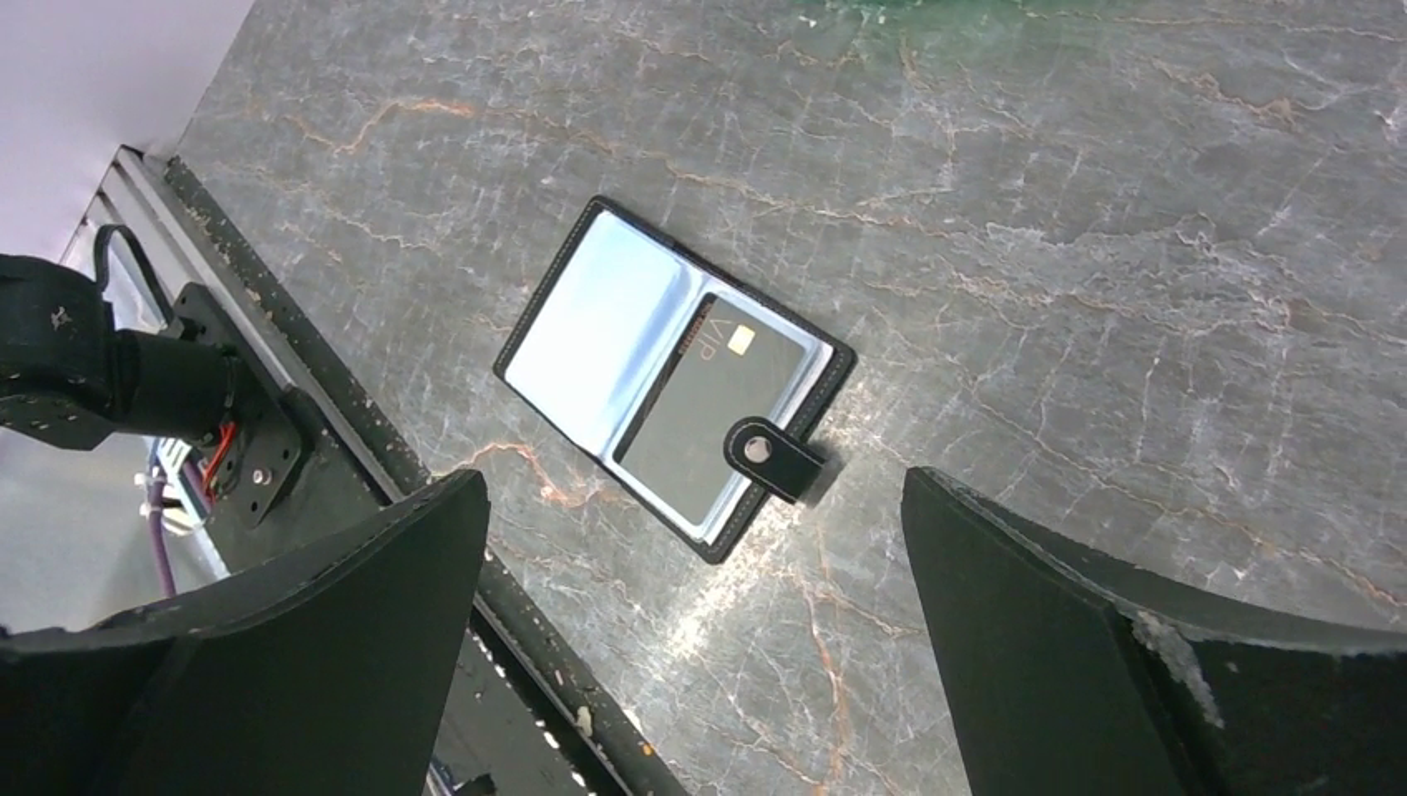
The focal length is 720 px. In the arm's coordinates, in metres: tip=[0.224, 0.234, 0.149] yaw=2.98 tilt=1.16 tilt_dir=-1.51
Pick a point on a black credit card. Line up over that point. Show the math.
Black credit card: at (735, 360)
Spot straight below the gripper: (866, 515)
Offset right in the image ≈ -0.048 m
Offset up in the image ≈ 0.064 m
Image right, in the arm's axes = (cos(yaw), sin(yaw)) = (cos(2.98), sin(2.98)) = (-0.987, 0.161)
Image up, in the arm's axes = (-sin(yaw), cos(yaw)) = (-0.161, -0.987)
Move = offset right * image right + offset up * image up = -0.048 * (-0.987, 0.161) + 0.064 * (-0.161, -0.987) = (0.037, -0.071) m
New position = tip + move = (0.224, 0.234) + (0.037, -0.071) = (0.261, 0.163) m
Length of the move = sqrt(0.037^2 + (-0.071)^2) = 0.080 m
Lined up to begin with (within 0.02 m)? 0.080 >= 0.02, so no
